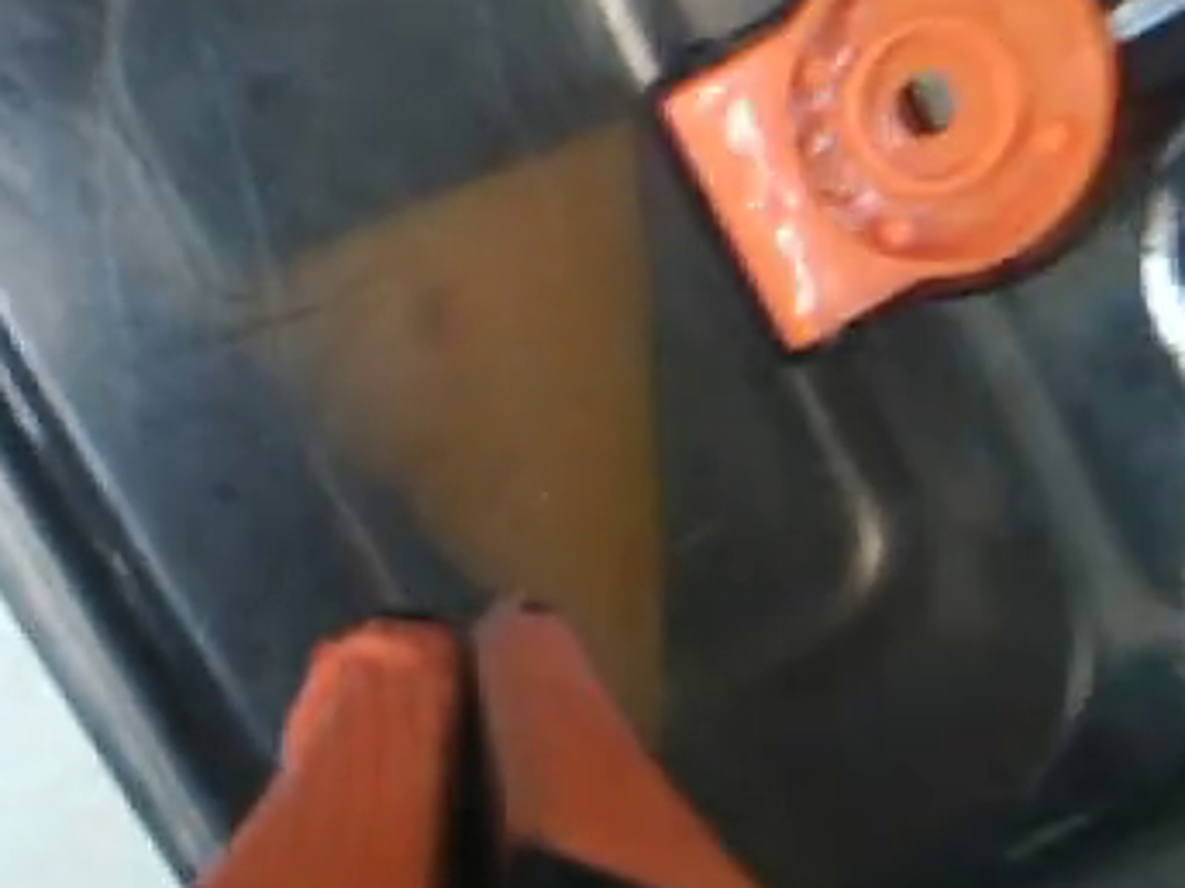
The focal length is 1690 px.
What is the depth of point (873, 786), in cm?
22.0
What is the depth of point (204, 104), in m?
0.218
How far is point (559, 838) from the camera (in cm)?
8.5
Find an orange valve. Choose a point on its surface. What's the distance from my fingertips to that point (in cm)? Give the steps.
Where the fingertips would meet: at (469, 742), depth ≈ 12.0 cm
Orange valve: at (907, 135), depth ≈ 16.5 cm
Forward = object depth - fingertip depth = 16.5 - 12.0 = 4.5 cm
Right of the fingertips ≈ 4.3 cm
Down from the fingertips ≈ -4.7 cm
Distance = √(forward² + right² + down²) = √(4.5² + 4.3² + (-4.7)²) = 7.8 cm
